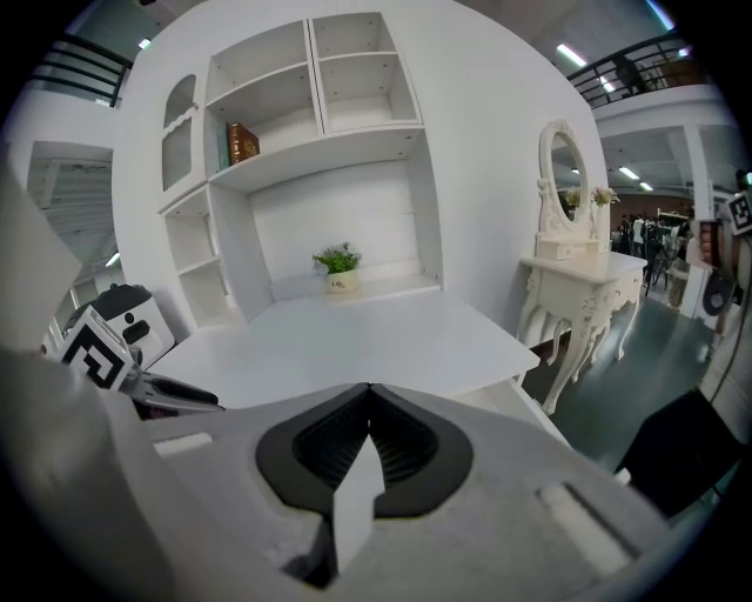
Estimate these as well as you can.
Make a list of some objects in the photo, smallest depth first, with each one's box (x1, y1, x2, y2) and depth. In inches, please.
- white vanity table: [149, 290, 565, 442], 12.5 in
- potted green plant: [313, 242, 361, 294], 24.3 in

